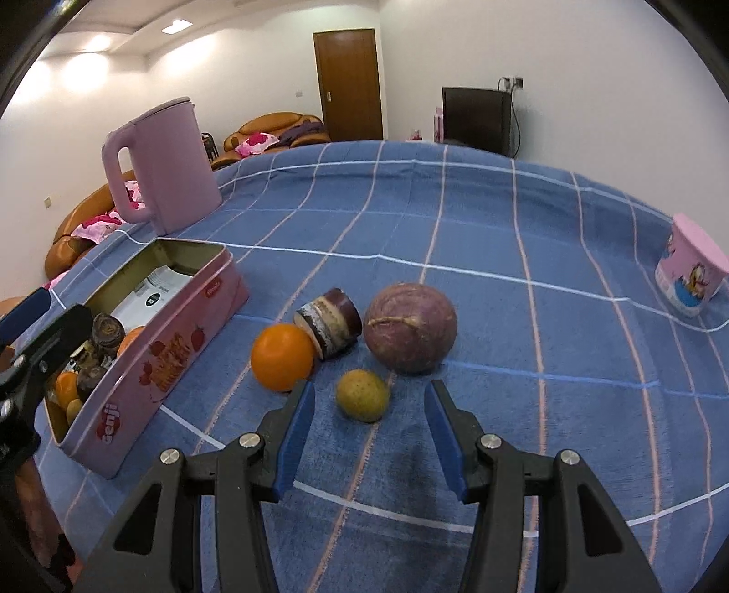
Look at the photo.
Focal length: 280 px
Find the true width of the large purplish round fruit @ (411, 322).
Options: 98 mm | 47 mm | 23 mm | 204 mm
47 mm
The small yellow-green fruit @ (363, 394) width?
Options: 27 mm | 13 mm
27 mm
